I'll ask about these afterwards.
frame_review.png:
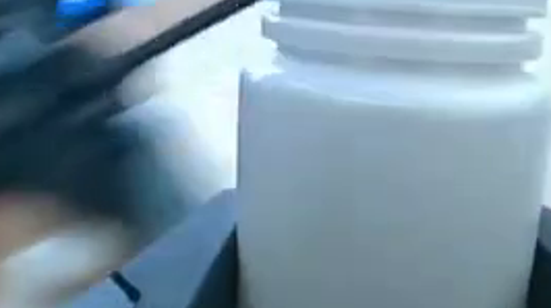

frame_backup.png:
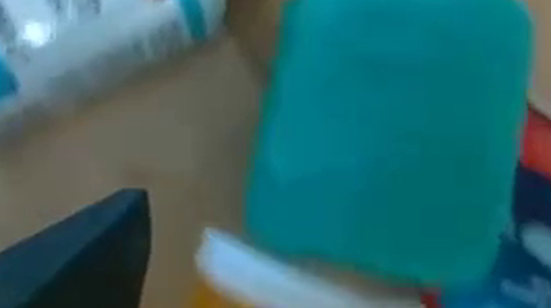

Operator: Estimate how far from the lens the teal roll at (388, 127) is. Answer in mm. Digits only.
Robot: 120
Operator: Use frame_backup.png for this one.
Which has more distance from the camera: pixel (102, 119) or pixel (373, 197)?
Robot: pixel (102, 119)
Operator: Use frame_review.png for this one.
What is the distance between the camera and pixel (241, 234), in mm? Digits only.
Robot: 89
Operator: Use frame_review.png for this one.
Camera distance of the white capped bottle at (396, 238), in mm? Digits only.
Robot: 75
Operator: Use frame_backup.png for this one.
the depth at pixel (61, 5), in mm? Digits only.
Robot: 120
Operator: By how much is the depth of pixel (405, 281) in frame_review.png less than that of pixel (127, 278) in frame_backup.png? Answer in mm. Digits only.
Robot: 22
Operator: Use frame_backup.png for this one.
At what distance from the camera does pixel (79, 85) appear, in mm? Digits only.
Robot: 129
